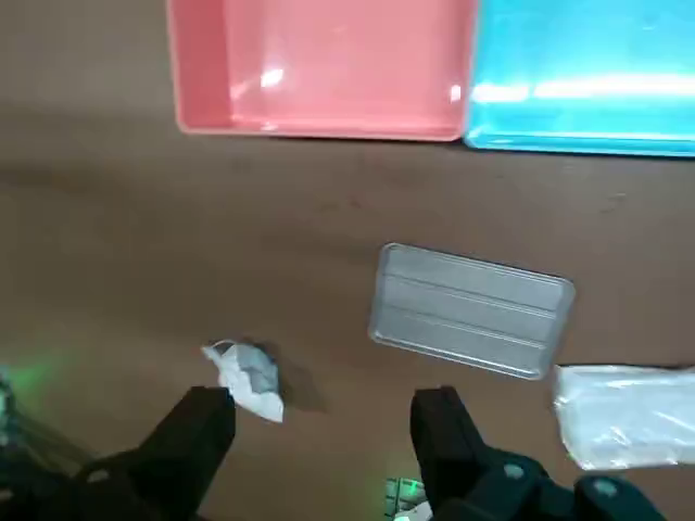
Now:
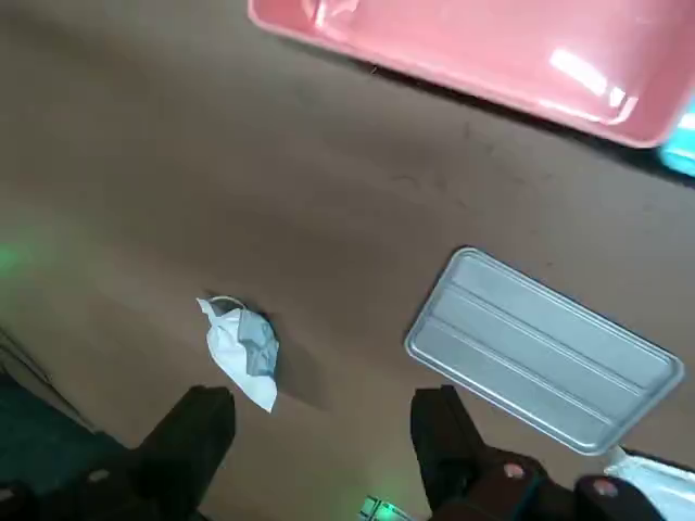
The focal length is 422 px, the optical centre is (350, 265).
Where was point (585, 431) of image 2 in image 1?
[526, 360]
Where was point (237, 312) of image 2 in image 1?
[234, 347]
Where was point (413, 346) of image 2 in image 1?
[377, 334]
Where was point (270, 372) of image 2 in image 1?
[274, 389]
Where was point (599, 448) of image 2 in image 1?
[542, 371]
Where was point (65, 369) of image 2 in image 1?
[109, 451]
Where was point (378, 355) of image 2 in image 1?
[355, 351]
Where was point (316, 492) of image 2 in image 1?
[345, 490]
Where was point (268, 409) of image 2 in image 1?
[279, 420]
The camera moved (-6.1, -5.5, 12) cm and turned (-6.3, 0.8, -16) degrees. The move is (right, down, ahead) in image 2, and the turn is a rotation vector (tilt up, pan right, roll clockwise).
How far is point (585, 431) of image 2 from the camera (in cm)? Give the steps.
Match in image 1: (526, 360)
Lens distortion: small
Corrected for the turn = (526, 360) rotated by (6.3, -0.8, 16) degrees = (489, 355)
Parallax in x = 489 - 585 = -96 px
Pixels from centre = 489 - 350 = 139 px
Depth = (focal length * move right - pixels from centre * move ahead) / parallax = (422 * (-6.1) - 139 * 12) / (-96) = (-2574.2 - 1668) / (-96) = -4242.2 / (-96) = 44.2 cm
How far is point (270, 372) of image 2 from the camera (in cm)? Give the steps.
Match in image 1: (274, 389)
Lens distortion: small
Corrected for the turn = (274, 389) rotated by (6.3, -0.8, 16) degrees = (245, 315)
Parallax in y = 315 - 372 = -57 px
Pixels from centre = 315 - 265 = 50 px
Depth = (focal length * move down - pixels from centre * move ahead) / parallax = (422 * (-5.5) - 50 * 12) / (-57) = (-2321 - 600) / (-57) = -2921 / (-57) = 51.2 cm
